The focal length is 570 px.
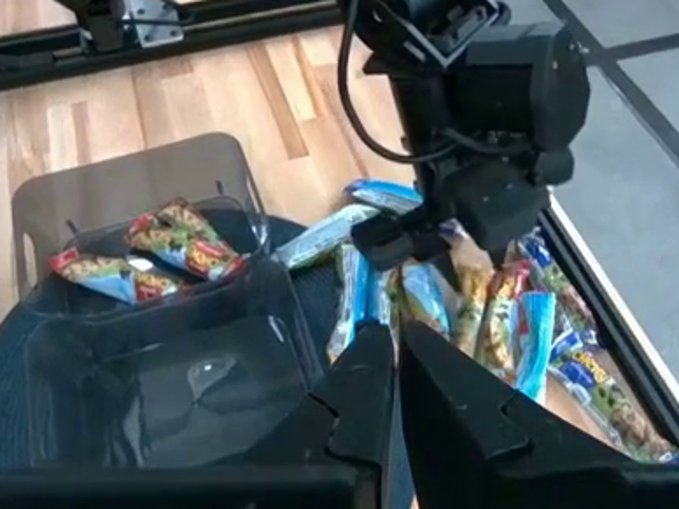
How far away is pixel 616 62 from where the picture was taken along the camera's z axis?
77.94 inches

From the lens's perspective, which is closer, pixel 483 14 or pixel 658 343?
pixel 483 14

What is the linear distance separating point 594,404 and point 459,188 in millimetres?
216

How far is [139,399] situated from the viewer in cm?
46.8

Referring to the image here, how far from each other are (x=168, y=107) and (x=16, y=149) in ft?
0.542

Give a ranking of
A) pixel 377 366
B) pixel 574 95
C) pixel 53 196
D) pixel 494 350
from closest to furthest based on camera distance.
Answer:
1. pixel 377 366
2. pixel 574 95
3. pixel 494 350
4. pixel 53 196

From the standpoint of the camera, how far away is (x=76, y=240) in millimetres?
542

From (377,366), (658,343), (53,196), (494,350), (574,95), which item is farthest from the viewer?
(658,343)

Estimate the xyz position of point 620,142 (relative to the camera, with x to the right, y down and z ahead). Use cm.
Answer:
(88.6, -35.3, 177.4)

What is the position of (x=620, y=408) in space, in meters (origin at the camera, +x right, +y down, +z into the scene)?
(0.223, 0.122, 0.447)

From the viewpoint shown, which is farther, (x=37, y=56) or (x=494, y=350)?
(x=37, y=56)

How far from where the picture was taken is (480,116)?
0.384 meters

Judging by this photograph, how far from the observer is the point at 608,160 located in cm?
173.1

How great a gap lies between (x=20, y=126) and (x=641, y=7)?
90.74 inches

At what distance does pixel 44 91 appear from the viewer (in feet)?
2.173

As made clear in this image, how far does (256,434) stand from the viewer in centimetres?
45.4

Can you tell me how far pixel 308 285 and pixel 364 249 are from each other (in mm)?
101

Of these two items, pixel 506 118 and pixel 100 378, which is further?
pixel 100 378

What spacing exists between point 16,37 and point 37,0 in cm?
9.1

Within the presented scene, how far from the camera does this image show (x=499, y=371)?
469 millimetres

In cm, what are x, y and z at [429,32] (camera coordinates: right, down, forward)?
(5.9, -14.6, 37.3)

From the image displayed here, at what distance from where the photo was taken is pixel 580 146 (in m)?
1.763

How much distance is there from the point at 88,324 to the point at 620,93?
1.941 m
